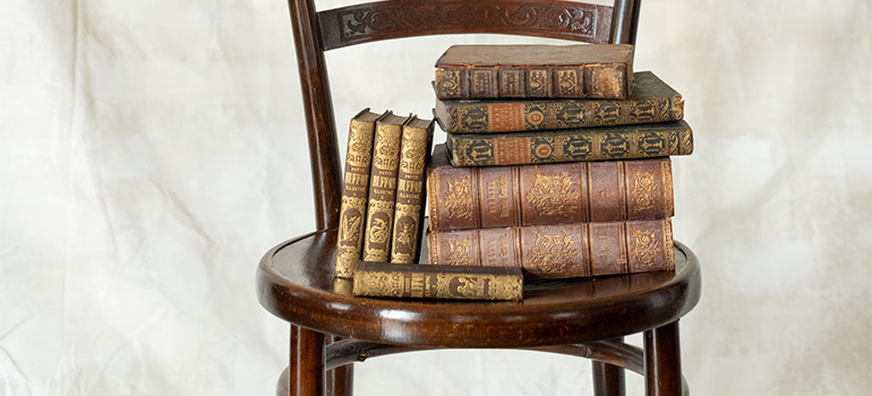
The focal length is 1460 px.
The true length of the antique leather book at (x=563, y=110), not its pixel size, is 22 cm.
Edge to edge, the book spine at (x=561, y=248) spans 5 cm.
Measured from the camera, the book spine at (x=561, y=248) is 135 cm away.
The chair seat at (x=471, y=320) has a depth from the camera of 124 cm.
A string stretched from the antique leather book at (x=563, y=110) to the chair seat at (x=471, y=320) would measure 22 cm.
